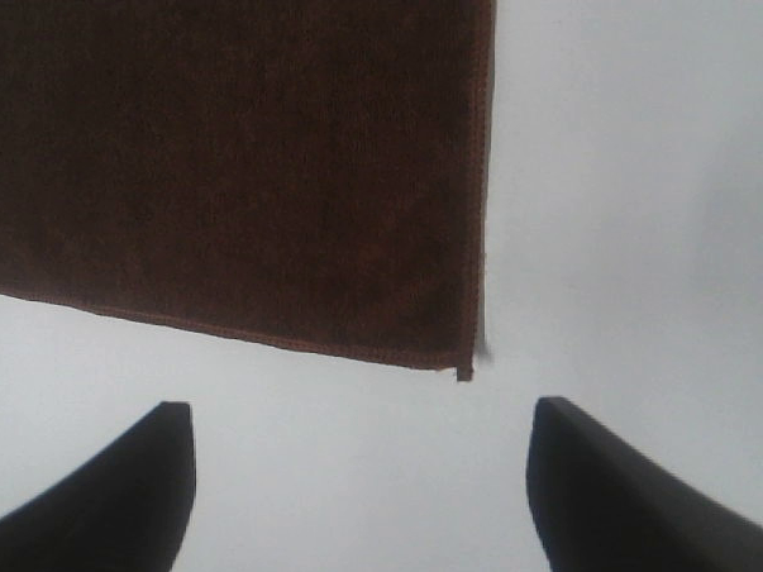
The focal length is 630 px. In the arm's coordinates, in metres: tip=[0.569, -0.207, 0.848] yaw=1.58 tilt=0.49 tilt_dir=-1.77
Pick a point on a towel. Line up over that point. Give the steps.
Towel: at (220, 152)
Spot straight below the gripper: (492, 308)
Gap right in the picture ≈ -0.110 m
Gap up in the picture ≈ 0.046 m
Picture right, in the arm's axes = (cos(yaw), sin(yaw)) = (cos(1.58), sin(1.58)) = (-0.009, 1.000)
Picture up, in the arm's axes = (-sin(yaw), cos(yaw)) = (-1.000, -0.009)
Move = gap right * picture right + gap up * picture up = -0.110 * (-0.009, 1.000) + 0.046 * (-1.000, -0.009) = (-0.045, -0.110) m
Target = tip + move = (0.569, -0.207) + (-0.045, -0.110) = (0.524, -0.317) m
Length of the move = sqrt((-0.045)^2 + (-0.110)^2) = 0.119 m
Lined up before the move (within 0.02 m)? 0.119 >= 0.02, so no
